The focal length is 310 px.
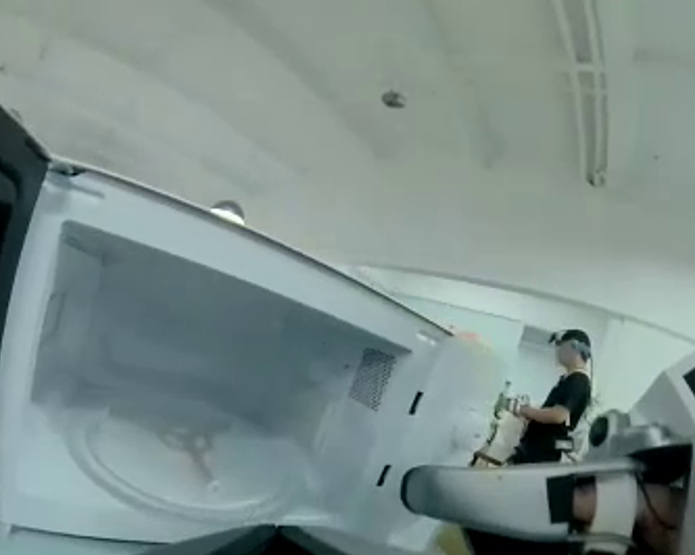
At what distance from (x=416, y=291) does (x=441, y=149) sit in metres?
1.939

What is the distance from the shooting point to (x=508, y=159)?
3365 mm

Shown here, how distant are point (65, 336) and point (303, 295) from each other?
299 millimetres

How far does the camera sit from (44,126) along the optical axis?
2595mm

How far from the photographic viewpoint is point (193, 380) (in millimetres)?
405

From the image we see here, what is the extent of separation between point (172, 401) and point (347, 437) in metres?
0.253

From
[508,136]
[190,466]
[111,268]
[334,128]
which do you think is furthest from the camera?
[334,128]

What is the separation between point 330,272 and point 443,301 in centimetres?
453.5

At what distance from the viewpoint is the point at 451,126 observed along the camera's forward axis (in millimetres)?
3230

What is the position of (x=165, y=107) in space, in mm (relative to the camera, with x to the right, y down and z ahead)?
(-1994, -2157, 3349)

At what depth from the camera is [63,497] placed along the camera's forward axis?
11.4 centimetres

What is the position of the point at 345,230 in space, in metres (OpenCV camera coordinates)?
(-0.020, -0.588, 4.096)

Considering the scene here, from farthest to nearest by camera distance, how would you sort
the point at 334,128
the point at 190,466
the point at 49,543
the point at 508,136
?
the point at 334,128
the point at 508,136
the point at 190,466
the point at 49,543

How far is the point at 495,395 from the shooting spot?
31.0 centimetres

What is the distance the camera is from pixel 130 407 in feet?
0.952

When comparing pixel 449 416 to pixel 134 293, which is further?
pixel 134 293

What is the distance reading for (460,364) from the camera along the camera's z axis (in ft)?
0.952

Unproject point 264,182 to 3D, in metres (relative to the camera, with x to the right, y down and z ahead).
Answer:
(-1.130, -1.385, 4.491)

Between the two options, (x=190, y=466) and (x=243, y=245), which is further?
(x=190, y=466)

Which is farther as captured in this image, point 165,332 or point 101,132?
point 101,132

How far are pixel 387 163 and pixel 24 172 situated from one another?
434.0 cm

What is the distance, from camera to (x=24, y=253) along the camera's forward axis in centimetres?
11.3

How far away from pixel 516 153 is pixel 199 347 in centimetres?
370.5
